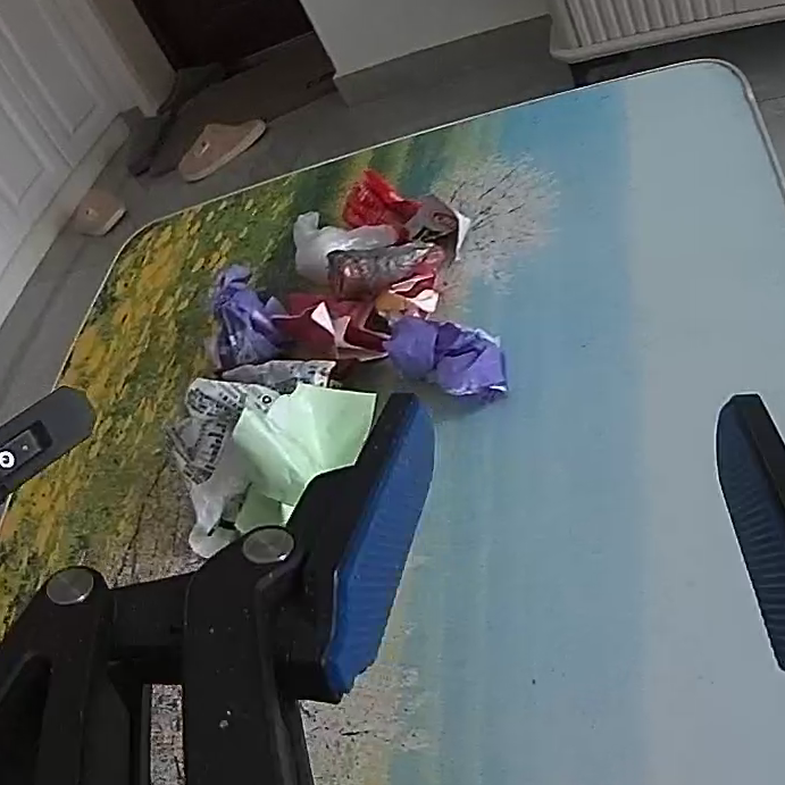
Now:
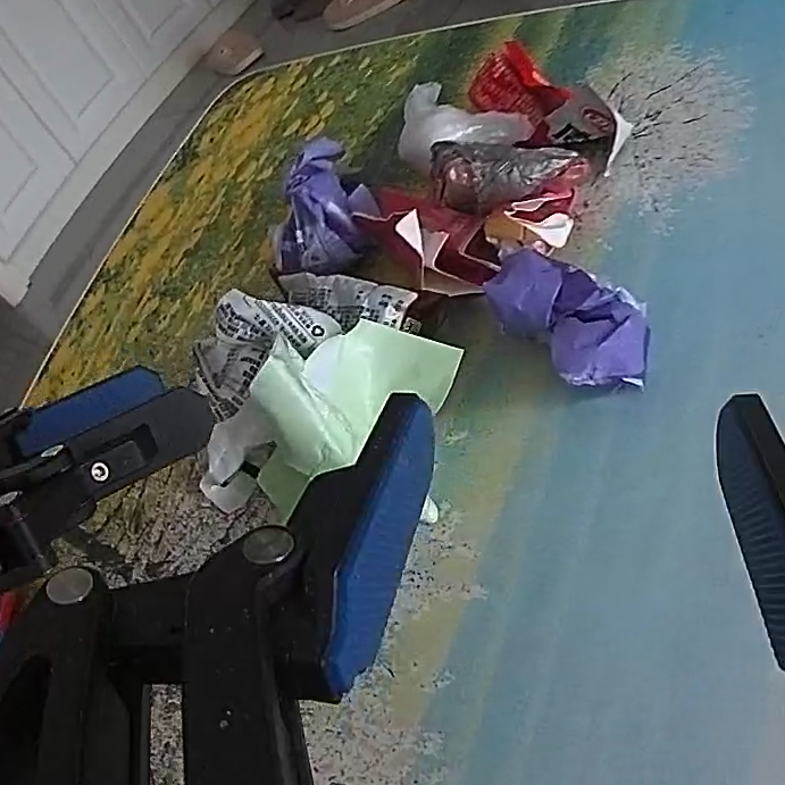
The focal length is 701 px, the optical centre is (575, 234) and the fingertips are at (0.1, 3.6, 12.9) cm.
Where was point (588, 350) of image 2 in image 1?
[463, 371]
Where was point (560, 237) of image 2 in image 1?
[431, 306]
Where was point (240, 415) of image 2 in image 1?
[216, 475]
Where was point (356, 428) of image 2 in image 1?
[311, 456]
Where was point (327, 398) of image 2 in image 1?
[288, 433]
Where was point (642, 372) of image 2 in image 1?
[504, 381]
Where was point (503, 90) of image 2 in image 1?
[369, 209]
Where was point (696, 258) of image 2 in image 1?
[532, 306]
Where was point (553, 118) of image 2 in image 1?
[411, 225]
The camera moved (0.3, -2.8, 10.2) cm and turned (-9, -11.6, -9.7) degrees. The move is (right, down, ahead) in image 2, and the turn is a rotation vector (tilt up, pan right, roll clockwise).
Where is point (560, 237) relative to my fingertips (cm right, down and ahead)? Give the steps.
Match in image 1: (431, 306)
Lens distortion: small
Without the rotation = (431, 306) rotated by (9, 11.6, 9.7) degrees = (574, 183)
Disparity in y = 183 - 237 = -54 px
Pixels from centre = 183 - 234 = -51 px
Depth = (focal length * move down - pixels from centre * move ahead) / disparity = (701 * (-2.8) - (-51) * 10.2) / (-54) = (-1962.8 - (-520.2)) / (-54) = -1442.6 / (-54) = 26.7 cm
Right of the camera = (x - centre x) * depth / focal length = (560 - 575) * 26.7 / 701 = -0.6 cm
Down from the camera = (y - centre y) * depth / focal length = (237 - 234) * 26.7 / 701 = 0.1 cm
From the fingertips = (right, down, depth) - fingertips = (-0.6, 0.1, 26.7) - (0.1, 3.6, 12.9) = (-0.7, -3.5, 13.8) cm
Between the fingers? no
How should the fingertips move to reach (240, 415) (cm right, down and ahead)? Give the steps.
Match in image 1: (216, 475)
Lens distortion: too large to triangulate
Estimated depth ~ 24.9 cm
Right of the camera ~ -13.3 cm
Down from the camera ~ 7.2 cm
From the fingertips = (right, down, depth) - fingertips = (-13.3, 7.2, 24.9) - (0.1, 3.6, 12.9) = (-13.4, 3.6, 12.0) cm
Between the fingers? no
